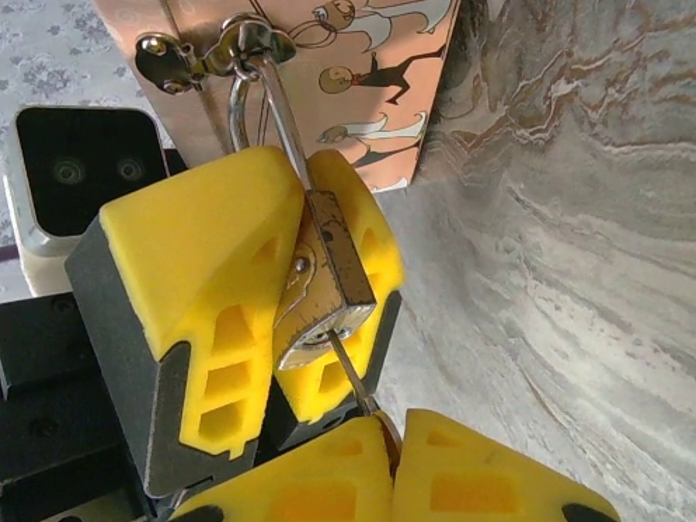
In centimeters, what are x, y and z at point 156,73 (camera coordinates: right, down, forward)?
(-4.3, -4.3, 12.6)

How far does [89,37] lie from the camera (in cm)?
65.0

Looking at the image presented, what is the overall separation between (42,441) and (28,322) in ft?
0.102

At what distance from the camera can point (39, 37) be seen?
0.643 m

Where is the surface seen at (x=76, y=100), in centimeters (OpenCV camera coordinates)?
(-31.5, -18.7, 64.9)

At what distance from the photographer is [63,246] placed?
15.0 centimetres

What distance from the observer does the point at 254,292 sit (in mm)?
97

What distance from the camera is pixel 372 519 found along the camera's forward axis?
6.3cm

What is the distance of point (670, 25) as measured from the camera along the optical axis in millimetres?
80

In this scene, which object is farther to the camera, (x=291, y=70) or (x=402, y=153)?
(x=402, y=153)

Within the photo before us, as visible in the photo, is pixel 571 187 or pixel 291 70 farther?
pixel 291 70

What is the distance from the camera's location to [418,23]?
0.454 feet

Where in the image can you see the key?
(357, 385)

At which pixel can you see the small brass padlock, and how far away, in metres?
[334,268], 0.093 metres

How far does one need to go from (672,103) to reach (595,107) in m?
0.021

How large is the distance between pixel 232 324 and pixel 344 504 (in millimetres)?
36

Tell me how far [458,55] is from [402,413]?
0.911ft

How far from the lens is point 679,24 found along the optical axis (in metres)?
0.078

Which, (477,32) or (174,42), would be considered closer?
(174,42)
